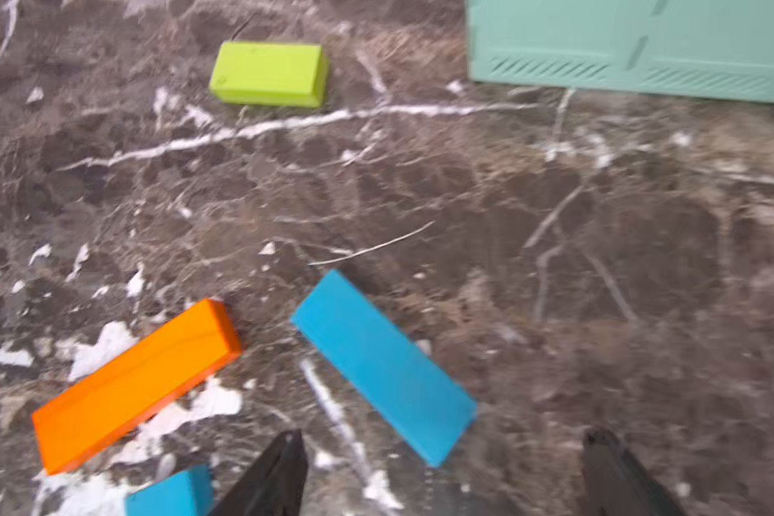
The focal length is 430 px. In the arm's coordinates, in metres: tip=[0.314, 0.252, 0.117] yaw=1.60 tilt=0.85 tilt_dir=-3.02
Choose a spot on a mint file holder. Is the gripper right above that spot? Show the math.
Mint file holder: pixel (759, 16)
Spot straight below the gripper: (465, 427)
Offset right in the picture ~ 0.128 m
Offset up in the picture ~ 0.150 m
Picture right, in the arm's axes = (cos(yaw), sin(yaw)) = (cos(1.60), sin(1.60)) = (-0.029, 1.000)
Picture up, in the arm's axes = (-sin(yaw), cos(yaw)) = (-1.000, -0.029)
Move = offset right * picture right + offset up * picture up = 0.128 * (-0.029, 1.000) + 0.150 * (-1.000, -0.029) = (-0.154, 0.124) m
New position = tip + move = (0.314, 0.252) + (-0.154, 0.124) = (0.160, 0.376) m
Distance to move = sqrt((-0.154)**2 + 0.124**2) = 0.198 m
Lined up (within 0.02 m)? 0.198 >= 0.02, so no
